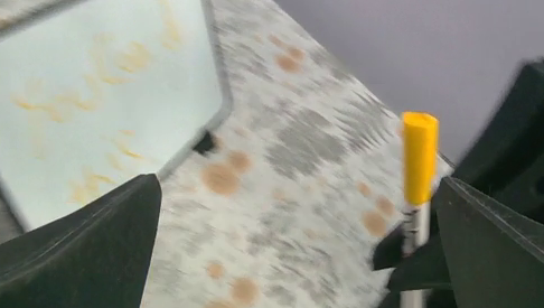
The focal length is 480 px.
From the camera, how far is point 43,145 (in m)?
0.397

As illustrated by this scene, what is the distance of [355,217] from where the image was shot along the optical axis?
64.2cm

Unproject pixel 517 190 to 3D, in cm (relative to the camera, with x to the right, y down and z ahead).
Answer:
(10.7, 1.6, 20.2)

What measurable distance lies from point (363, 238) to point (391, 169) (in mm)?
148

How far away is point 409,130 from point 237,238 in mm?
409

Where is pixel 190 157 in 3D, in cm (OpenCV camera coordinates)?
(-9.7, 0.3, 59.5)

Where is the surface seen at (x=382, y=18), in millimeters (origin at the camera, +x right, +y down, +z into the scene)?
(198, -242, 837)

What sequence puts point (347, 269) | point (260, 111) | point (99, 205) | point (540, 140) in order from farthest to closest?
point (260, 111) > point (347, 269) > point (540, 140) > point (99, 205)

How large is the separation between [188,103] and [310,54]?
1.128 feet

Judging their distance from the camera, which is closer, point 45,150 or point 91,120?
point 45,150

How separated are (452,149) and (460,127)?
0.048 metres

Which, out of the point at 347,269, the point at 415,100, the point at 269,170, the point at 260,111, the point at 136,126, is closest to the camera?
the point at 136,126

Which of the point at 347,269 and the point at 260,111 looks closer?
the point at 347,269

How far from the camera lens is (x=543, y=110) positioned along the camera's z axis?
0.205 m

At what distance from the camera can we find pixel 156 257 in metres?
0.504

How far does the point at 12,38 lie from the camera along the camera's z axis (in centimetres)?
35.9

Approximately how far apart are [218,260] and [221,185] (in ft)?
0.320

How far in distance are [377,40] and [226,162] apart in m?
0.415

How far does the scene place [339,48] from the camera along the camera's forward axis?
0.899 m

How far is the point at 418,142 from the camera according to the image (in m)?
0.171

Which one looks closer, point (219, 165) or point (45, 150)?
point (45, 150)

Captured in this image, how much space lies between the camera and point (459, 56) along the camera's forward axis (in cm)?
77.8

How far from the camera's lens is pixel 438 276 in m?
0.209
